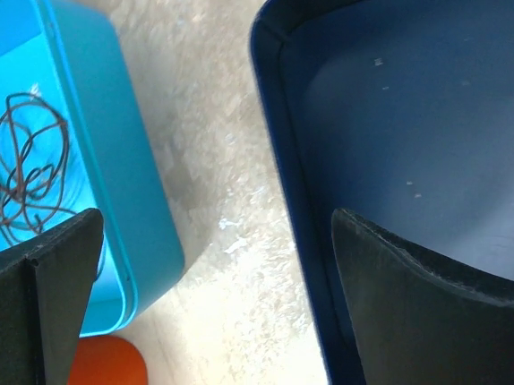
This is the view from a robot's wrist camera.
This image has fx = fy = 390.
The navy tray @ (423, 51) is the target. Which way does the blue tray @ (27, 42) have to move in the image to reach it, right or left? Answer in JSON.
Answer: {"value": "right"}
Would the fingertips overshoot the navy tray @ (423, 51) if the gripper advanced 5 inches? Answer in JSON.
Answer: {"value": true}
Is the blue tray @ (27, 42) at a larger or smaller distance from the camera than the navy tray @ (423, 51)? Say farther or closer. Answer in JSON.
Answer: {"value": "farther"}
